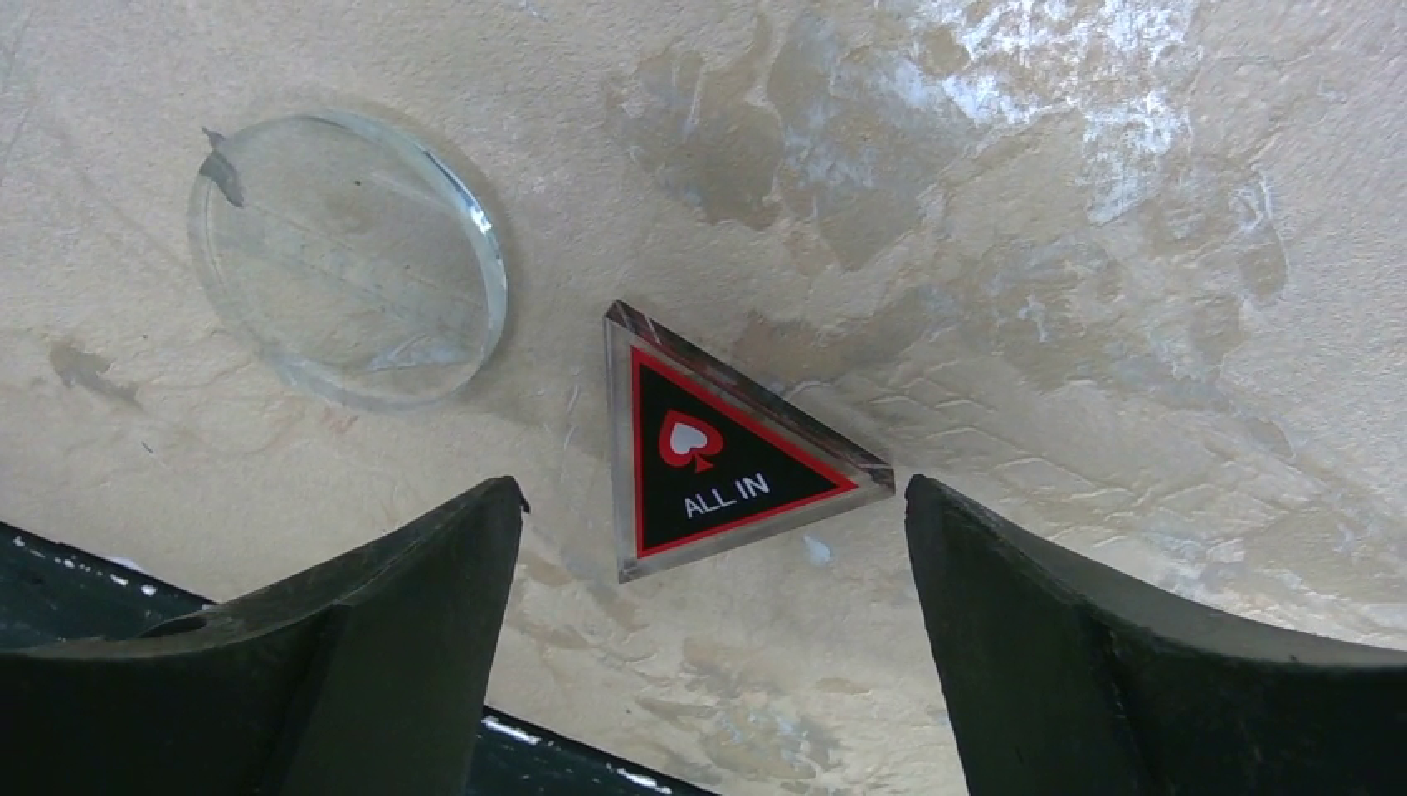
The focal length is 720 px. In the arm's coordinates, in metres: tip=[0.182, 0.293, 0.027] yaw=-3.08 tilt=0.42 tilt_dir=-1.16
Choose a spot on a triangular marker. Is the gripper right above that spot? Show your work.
Triangular marker: pixel (730, 448)
Going straight down, the gripper lands at: (717, 498)
Error right in the image: about 0.003 m
Error up in the image: about 0.014 m
Image right, in the arm's axes = (cos(yaw), sin(yaw)) = (cos(-3.08), sin(-3.08)) = (-0.998, -0.062)
Image up, in the arm's axes = (-sin(yaw), cos(yaw)) = (0.062, -0.998)
Move = error right * image right + error up * image up = 0.003 * (-0.998, -0.062) + 0.014 * (0.062, -0.998) = (-0.002, -0.014) m
Goal = tip + move = (0.182, 0.293) + (-0.002, -0.014) = (0.180, 0.279) m
Length of the move = sqrt((-0.002)^2 + (-0.014)^2) = 0.014 m
Lined up (within 0.02 m)? 0.014 < 0.02, so yes
